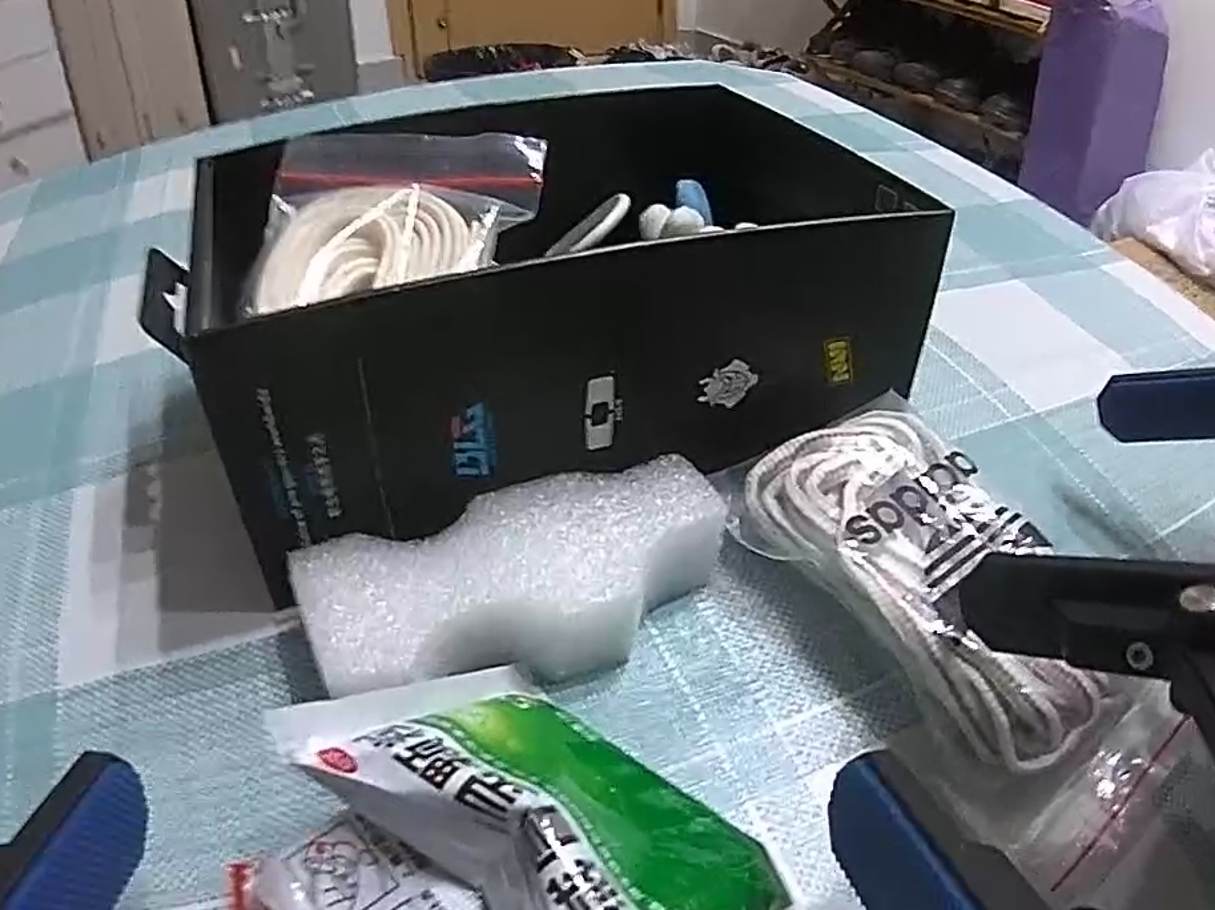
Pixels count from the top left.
### From this photo, how wide is the white foam block?
42 mm

### From where this photo was taken, how far away is the black box at pixel (x=373, y=413)?
157 mm

### Checking: how far is the black box at pixel (x=373, y=413) from the white foam block at pixel (x=550, y=568)?
46 mm

